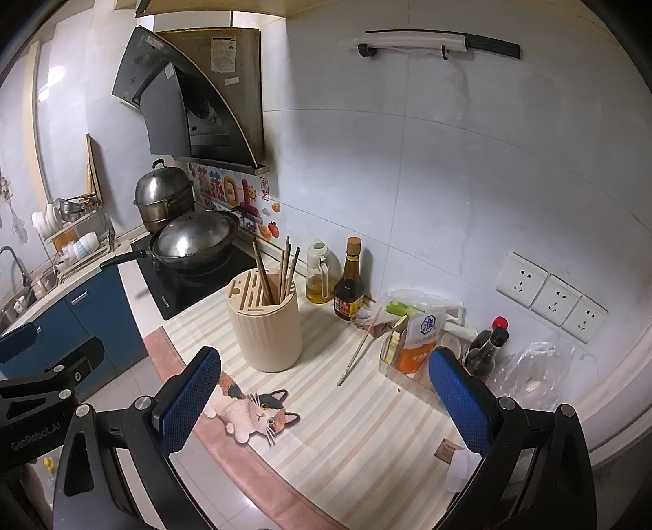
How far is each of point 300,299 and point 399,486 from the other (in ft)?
1.91

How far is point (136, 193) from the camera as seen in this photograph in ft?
2.77

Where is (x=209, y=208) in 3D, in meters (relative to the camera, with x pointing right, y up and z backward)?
(-0.615, 0.369, -1.211)

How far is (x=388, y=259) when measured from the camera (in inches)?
23.44

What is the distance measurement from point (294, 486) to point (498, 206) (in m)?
0.64

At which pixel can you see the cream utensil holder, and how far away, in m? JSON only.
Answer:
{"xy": [267, 326], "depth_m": 0.461}

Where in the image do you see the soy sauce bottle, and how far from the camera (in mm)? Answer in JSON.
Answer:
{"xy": [349, 285], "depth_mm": 639}

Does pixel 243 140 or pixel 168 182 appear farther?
pixel 168 182

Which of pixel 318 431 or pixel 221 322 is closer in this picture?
pixel 318 431

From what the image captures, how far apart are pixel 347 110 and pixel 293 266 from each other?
35.9 cm

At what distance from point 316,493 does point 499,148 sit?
0.69m

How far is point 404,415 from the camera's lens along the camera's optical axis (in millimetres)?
476

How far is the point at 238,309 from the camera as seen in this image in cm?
44.9

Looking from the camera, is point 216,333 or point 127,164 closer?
point 216,333

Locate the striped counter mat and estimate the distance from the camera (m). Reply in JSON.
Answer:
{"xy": [367, 416], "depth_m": 0.480}

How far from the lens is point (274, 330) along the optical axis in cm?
47.4

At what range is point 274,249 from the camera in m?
0.92

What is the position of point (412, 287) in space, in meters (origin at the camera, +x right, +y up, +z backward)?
(0.213, -0.024, -0.584)

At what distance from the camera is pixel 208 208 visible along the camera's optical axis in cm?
122.0

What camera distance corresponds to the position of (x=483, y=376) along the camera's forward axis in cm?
37.9
